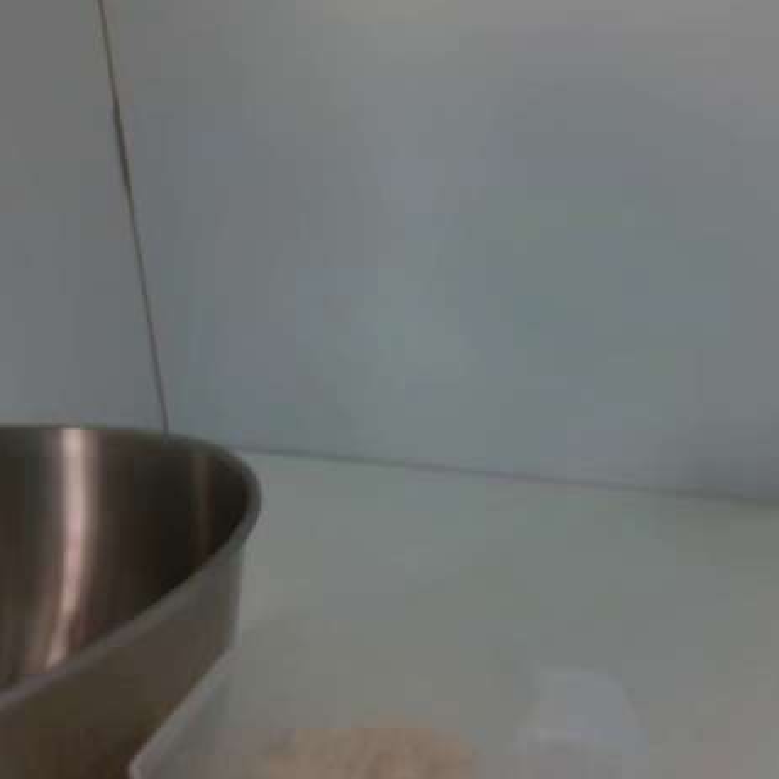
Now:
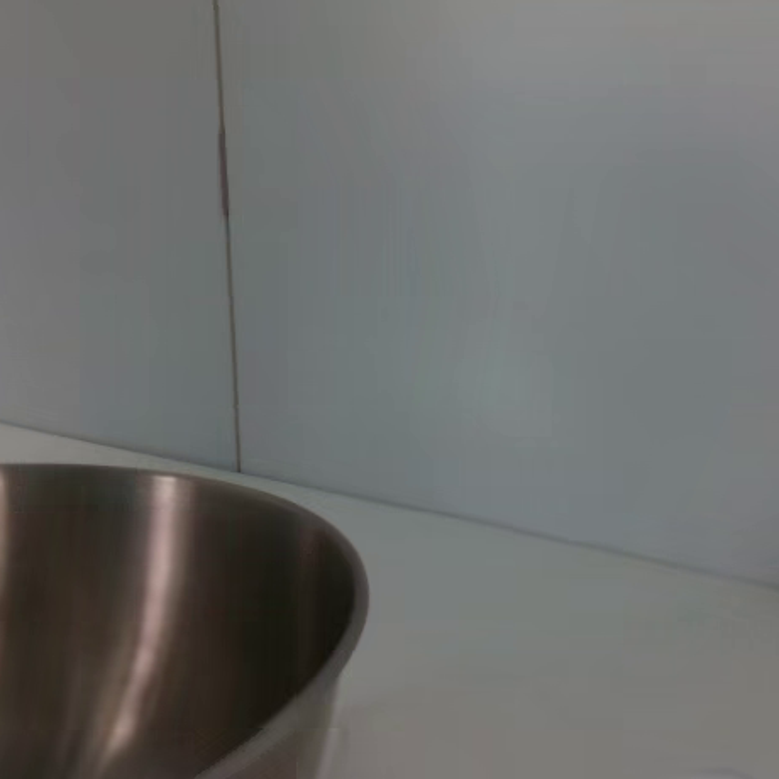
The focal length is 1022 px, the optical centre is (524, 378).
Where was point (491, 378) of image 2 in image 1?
[400, 325]
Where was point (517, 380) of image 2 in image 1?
[424, 324]
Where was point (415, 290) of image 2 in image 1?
[319, 247]
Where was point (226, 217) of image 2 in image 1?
[128, 191]
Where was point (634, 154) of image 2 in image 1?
[512, 99]
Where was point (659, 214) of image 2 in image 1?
[540, 154]
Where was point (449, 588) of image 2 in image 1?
[373, 523]
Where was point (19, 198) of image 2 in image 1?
out of view
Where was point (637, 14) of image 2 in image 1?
out of view
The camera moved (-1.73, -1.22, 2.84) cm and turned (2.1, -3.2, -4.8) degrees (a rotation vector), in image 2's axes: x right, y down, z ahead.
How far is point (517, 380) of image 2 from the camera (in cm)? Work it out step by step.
Match in image 1: (424, 324)
Lens distortion: small
Corrected for the turn = (424, 324) rotated by (-2.1, 3.2, 4.8) degrees = (485, 356)
Shift in x = 485 - 517 = -32 px
Pixels from centre = 485 - 524 = -39 px
Depth = (focal length * move right - pixels from centre * move ahead) / shift = (1022 * (-1.73) - (-39) * 2.84) / (-32) = (-1768.06 - (-110.76)) / (-32) = -1657.3 / (-32) = 51.8 cm
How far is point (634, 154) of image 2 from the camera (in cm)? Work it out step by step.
Match in image 1: (512, 99)
Lens distortion: small
Corrected for the turn = (512, 99) rotated by (-2.1, 3.2, 4.8) degrees = (591, 141)
Shift in x = 591 - 634 = -43 px
Pixels from centre = 591 - 524 = 67 px
Depth = (focal length * move right - pixels from centre * move ahead) / shift = (1022 * (-1.73) - 67 * 2.84) / (-43) = (-1768.06 - 190.28) / (-43) = -1958.34 / (-43) = 45.5 cm
